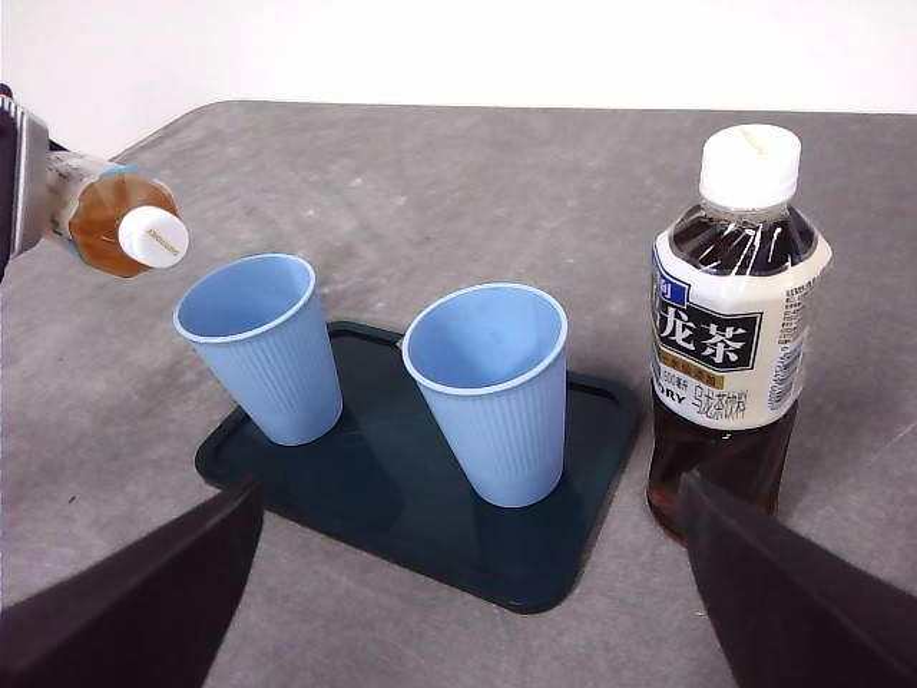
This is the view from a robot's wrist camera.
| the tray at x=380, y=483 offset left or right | left: 5.5 centimetres |
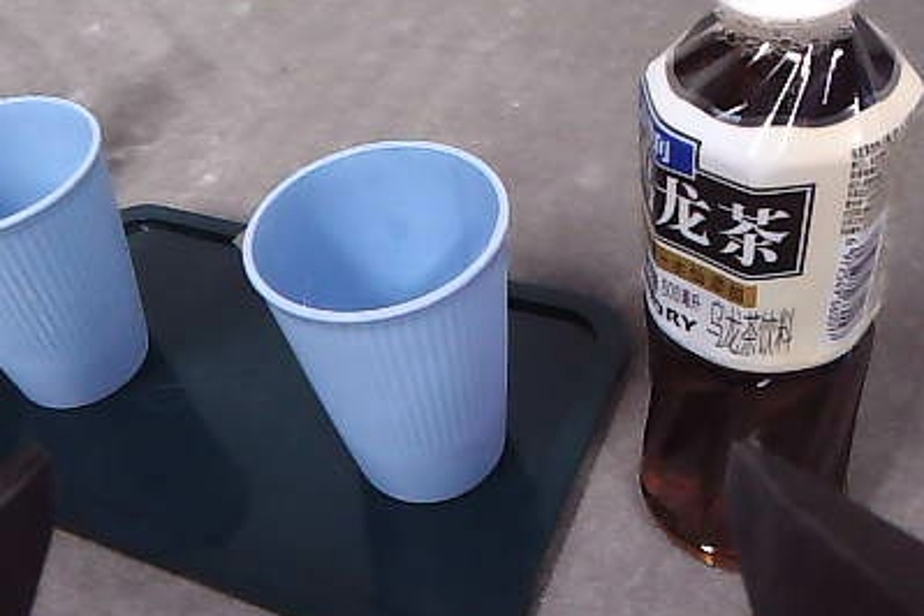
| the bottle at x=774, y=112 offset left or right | right: 8.1 centimetres |
